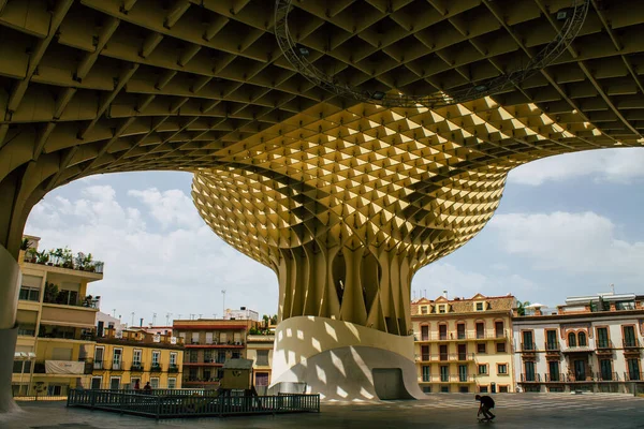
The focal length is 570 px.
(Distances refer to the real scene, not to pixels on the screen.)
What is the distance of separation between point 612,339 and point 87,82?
70452mm

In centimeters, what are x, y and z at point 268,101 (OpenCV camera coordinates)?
(-242, -515, 2589)

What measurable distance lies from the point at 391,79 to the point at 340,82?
2.15 metres

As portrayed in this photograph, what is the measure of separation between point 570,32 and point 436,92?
7.88m

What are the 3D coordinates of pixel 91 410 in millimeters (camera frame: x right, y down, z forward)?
(-10526, 8956, 26031)

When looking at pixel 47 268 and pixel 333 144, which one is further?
pixel 47 268

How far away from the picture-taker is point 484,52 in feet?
67.5

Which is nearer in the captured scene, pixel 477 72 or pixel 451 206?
pixel 477 72

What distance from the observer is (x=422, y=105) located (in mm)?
27656

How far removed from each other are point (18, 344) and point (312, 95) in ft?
121

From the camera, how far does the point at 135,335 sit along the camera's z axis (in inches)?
2830

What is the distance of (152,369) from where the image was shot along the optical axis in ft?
222

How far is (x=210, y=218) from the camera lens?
5006 centimetres

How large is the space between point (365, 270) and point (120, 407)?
2395 centimetres

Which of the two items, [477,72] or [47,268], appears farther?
[47,268]

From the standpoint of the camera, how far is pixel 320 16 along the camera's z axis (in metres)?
18.5

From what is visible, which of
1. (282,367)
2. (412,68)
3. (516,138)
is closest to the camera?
(412,68)

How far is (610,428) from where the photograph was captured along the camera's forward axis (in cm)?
2047

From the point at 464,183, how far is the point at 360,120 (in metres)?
12.8

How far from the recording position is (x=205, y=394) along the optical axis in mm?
27672

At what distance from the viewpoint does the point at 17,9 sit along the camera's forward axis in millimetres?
14648

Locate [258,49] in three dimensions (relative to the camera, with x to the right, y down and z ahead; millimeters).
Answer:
(-2331, -6014, 20781)

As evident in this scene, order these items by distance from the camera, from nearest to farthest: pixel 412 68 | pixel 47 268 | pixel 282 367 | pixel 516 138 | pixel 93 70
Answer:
pixel 93 70 → pixel 412 68 → pixel 516 138 → pixel 282 367 → pixel 47 268
